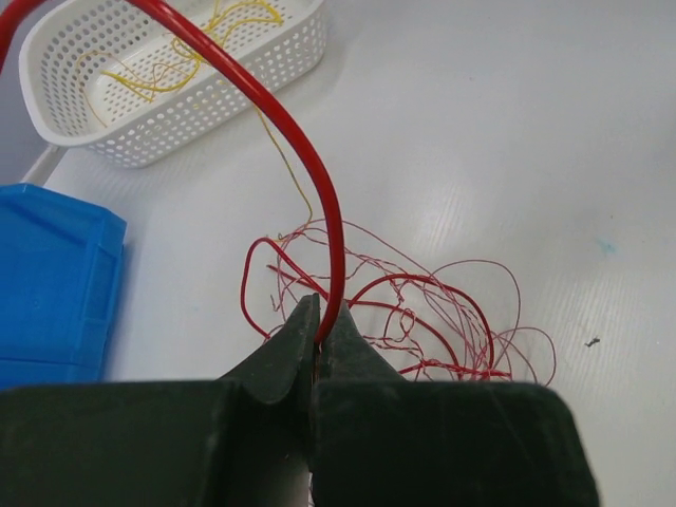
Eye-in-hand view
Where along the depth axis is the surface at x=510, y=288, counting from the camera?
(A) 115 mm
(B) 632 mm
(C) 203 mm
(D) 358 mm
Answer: (D) 358 mm
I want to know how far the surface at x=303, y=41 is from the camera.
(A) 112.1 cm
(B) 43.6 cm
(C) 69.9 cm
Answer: (B) 43.6 cm
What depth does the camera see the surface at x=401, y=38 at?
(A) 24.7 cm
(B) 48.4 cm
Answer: (B) 48.4 cm
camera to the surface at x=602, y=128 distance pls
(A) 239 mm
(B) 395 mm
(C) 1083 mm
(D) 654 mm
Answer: (B) 395 mm
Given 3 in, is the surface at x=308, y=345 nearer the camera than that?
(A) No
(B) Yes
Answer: (A) No
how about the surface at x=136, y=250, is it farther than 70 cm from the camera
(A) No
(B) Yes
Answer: (A) No
